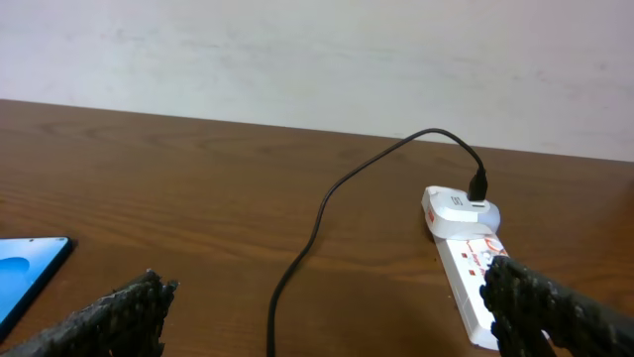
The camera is 24cm above the table.
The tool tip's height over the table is 17cm.
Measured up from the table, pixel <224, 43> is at 14cm.
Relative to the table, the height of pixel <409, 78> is 11cm.
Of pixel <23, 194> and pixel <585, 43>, pixel <585, 43> is higher.
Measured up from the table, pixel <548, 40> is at 19cm.
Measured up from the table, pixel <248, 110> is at 3cm.
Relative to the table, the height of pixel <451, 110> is 6cm.
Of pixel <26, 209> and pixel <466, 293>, pixel <466, 293> is higher.
